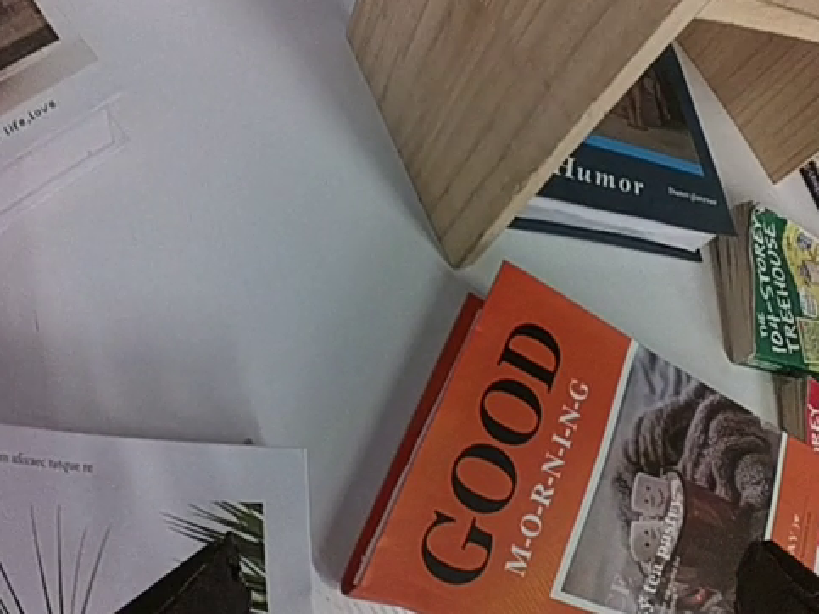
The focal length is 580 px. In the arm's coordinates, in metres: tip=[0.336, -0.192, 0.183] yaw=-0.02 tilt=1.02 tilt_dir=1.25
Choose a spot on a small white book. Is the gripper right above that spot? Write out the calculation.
Small white book: pixel (83, 519)
Where the gripper would land: (325, 572)
Gap right in the picture ≈ -0.105 m
Gap up in the picture ≈ 0.004 m
Picture right, in the arm's axes = (cos(yaw), sin(yaw)) = (cos(-0.02), sin(-0.02)) = (1.000, -0.020)
Picture up, in the arm's axes = (-sin(yaw), cos(yaw)) = (0.020, 1.000)
Move = gap right × picture right + gap up × picture up = -0.105 × (1.000, -0.020) + 0.004 × (0.020, 1.000) = (-0.105, 0.006) m
Goal = tip + move = (0.336, -0.192) + (-0.105, 0.006) = (0.231, -0.186) m
Length of the move = √((-0.105)² + 0.006²) = 0.105 m
Lined up (within 0.02 m)? 0.105 ≥ 0.02, so no
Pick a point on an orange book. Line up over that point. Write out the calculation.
Orange book: pixel (573, 502)
Where the gripper would land: (325, 572)
Gap right in the picture ≈ 0.108 m
Gap up in the picture ≈ 0.037 m
Picture right, in the arm's axes = (cos(yaw), sin(yaw)) = (cos(-0.02), sin(-0.02)) = (1.000, -0.020)
Picture up, in the arm's axes = (-sin(yaw), cos(yaw)) = (0.020, 1.000)
Move = gap right × picture right + gap up × picture up = 0.108 × (1.000, -0.020) + 0.037 × (0.020, 1.000) = (0.109, 0.035) m
Goal = tip + move = (0.336, -0.192) + (0.109, 0.035) = (0.445, -0.157) m
Length of the move = √(0.109² + 0.035²) = 0.114 m
Lined up before the move (within 0.02 m)? 0.114 ≥ 0.02, so no
